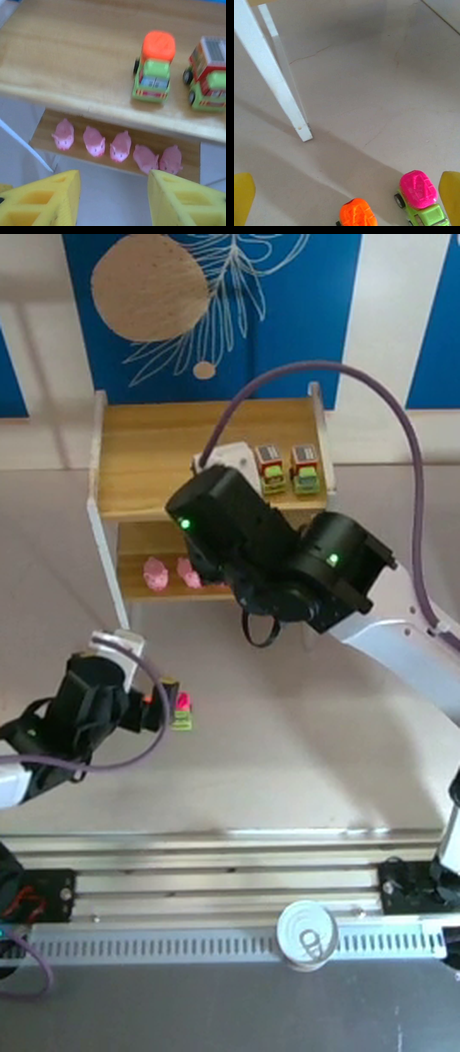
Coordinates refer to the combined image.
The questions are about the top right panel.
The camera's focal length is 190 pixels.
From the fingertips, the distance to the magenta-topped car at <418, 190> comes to 88 mm.
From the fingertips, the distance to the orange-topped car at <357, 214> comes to 67 mm.
